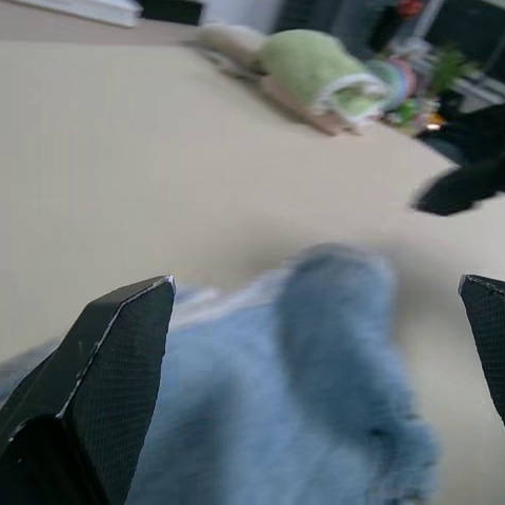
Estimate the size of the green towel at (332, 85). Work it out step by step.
Real span: about 15.3 cm
Endpoints: (278, 34), (367, 117)
Span in pixels = sqrt((367 - 278)^2 + (117 - 34)^2) = 122 px
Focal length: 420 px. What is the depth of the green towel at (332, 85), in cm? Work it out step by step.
Distance = focal length * real span / span in pixels = 420 * 15.3 / 122 = 52.7 cm
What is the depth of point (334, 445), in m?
0.14
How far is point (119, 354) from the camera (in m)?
0.07
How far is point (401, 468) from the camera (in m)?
0.15
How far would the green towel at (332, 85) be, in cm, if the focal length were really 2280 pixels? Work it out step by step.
Distance = focal length * real span / span in pixels = 2280 * 15.3 / 122 = 285.9 cm
